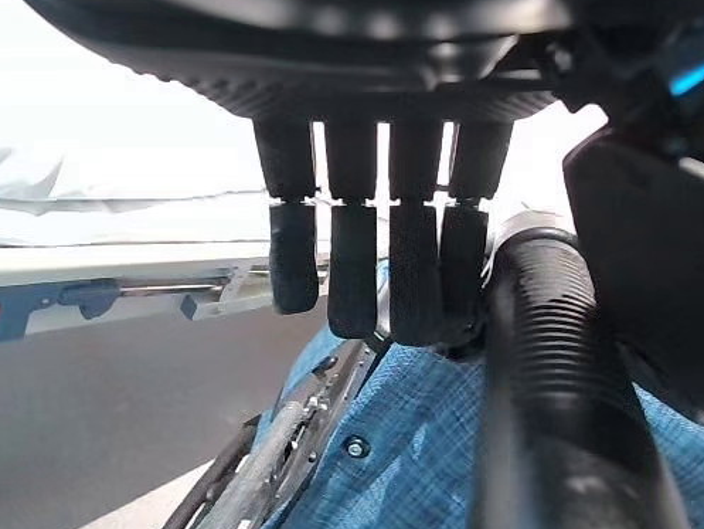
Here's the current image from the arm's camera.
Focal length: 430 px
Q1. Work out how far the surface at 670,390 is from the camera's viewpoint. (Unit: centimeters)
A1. 6.8 cm

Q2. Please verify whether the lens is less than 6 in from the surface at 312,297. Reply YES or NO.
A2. YES

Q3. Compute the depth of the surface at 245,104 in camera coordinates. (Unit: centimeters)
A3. 7.1 cm

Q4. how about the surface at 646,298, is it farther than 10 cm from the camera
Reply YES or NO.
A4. NO

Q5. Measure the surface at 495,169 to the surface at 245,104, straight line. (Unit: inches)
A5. 2.4 in

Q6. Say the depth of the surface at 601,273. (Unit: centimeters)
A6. 6.9 cm

